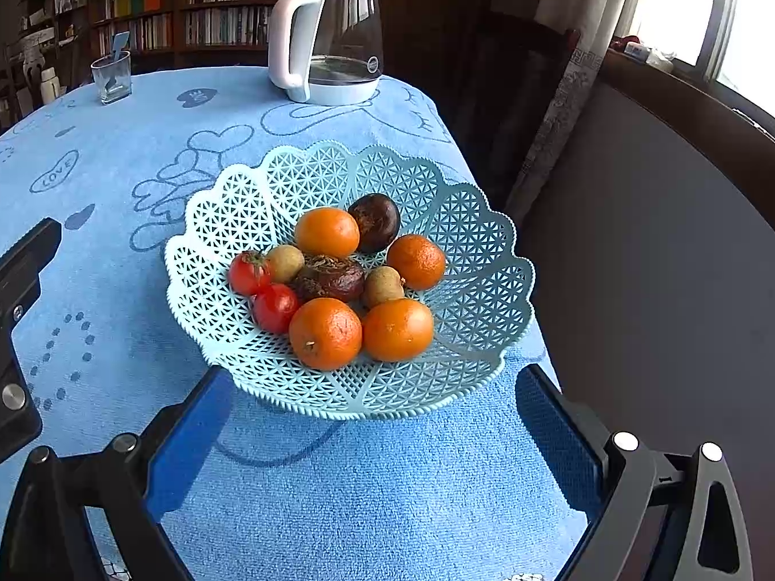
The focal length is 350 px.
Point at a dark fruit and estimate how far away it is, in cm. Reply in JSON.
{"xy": [376, 214], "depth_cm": 24.2}
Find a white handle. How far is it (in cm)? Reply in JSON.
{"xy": [282, 15], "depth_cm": 31.2}
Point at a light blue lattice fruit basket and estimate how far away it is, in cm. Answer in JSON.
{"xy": [482, 307], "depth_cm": 21.0}
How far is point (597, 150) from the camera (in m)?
0.77
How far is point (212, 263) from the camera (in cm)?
19.9
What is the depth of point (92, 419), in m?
0.14
